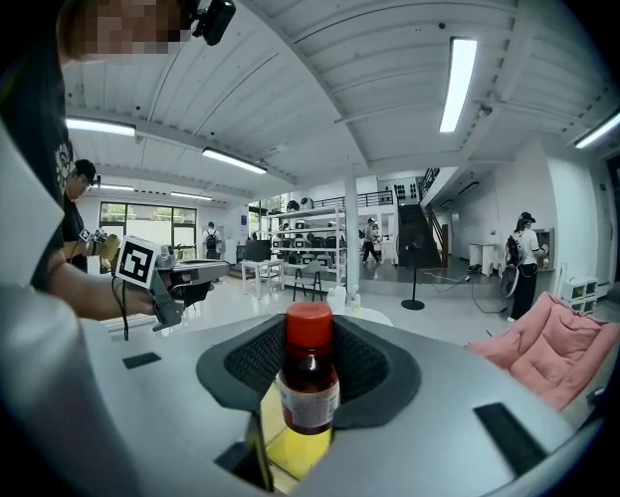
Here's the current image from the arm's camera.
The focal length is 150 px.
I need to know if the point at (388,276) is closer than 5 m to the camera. Yes.
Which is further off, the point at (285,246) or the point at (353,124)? Farther: the point at (285,246)
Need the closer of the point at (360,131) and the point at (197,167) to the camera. The point at (360,131).
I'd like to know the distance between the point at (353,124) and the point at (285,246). approx 2.96 m
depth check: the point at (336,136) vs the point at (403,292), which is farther The point at (403,292), by depth.
